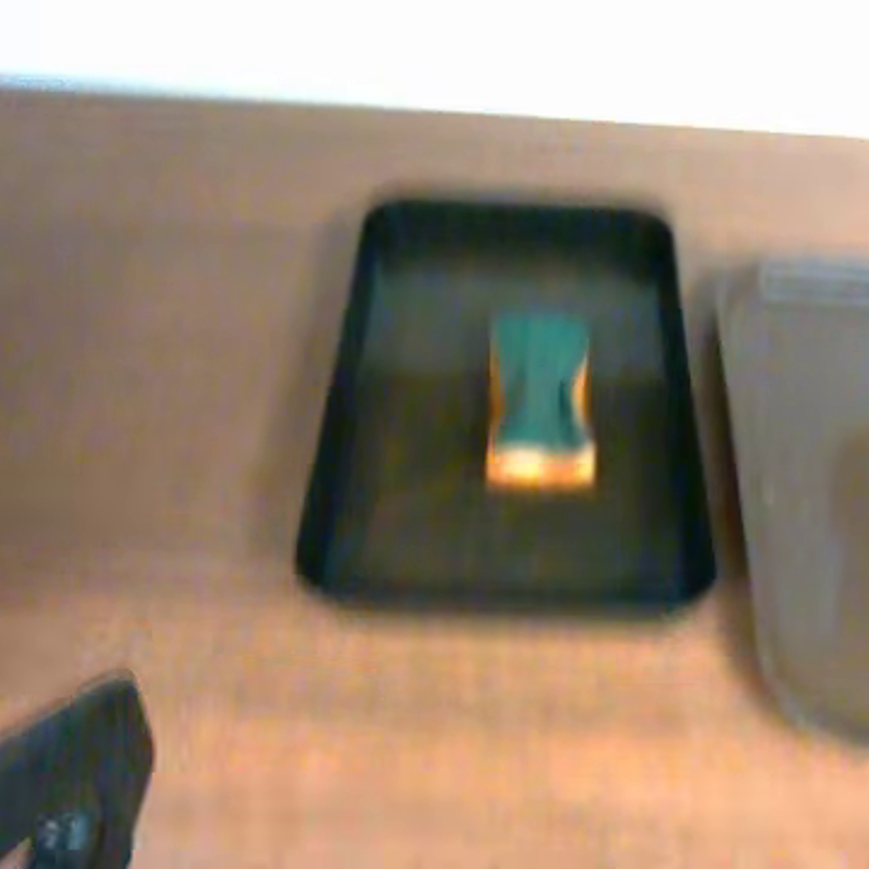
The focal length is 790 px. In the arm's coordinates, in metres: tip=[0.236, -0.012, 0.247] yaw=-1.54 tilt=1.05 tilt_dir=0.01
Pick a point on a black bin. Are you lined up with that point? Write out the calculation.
Black bin: at (500, 561)
Spot straight below the gripper: below the image
Error right in the image: about -0.008 m
Error up in the image: about 0.136 m
Image right, in the arm's axes = (cos(yaw), sin(yaw)) = (cos(-1.54), sin(-1.54)) = (0.031, -1.000)
Image up, in the arm's axes = (-sin(yaw), cos(yaw)) = (1.000, 0.031)
Move = error right * image right + error up * image up = -0.008 * (0.031, -1.000) + 0.136 * (1.000, 0.031) = (0.136, 0.012) m
New position = tip + move = (0.236, -0.012) + (0.136, 0.012) = (0.372, 0.000) m
Length of the move = sqrt(0.136^2 + 0.012^2) = 0.137 m
Lined up (within 0.02 m)? 0.137 >= 0.02, so no
